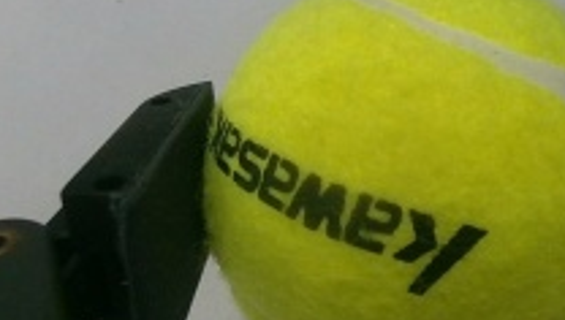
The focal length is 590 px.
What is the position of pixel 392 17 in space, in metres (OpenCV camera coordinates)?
(0.016, -0.021, 0.086)

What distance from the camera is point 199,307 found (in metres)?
0.150

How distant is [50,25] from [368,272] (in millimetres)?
144

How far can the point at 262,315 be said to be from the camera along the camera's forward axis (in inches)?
3.81

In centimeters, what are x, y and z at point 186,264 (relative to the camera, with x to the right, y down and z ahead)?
(-1.5, 1.7, 9.8)

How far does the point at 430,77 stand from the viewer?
8.0 centimetres

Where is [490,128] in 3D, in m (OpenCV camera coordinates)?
(0.028, -0.004, 0.077)

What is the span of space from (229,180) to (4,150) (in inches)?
4.01

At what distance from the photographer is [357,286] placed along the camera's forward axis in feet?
0.271

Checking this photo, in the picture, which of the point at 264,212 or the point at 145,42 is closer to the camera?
the point at 264,212

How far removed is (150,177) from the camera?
8.4 cm

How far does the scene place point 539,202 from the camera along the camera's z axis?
0.249 feet

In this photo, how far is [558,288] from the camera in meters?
0.079

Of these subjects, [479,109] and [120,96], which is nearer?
[479,109]

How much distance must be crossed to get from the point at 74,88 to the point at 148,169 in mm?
104

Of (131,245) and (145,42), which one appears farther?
(145,42)

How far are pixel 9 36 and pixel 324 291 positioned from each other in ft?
0.472

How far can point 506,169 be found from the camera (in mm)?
76

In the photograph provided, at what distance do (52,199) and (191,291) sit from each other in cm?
7.9

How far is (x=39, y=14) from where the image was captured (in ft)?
0.622

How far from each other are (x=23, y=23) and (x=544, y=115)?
0.161m
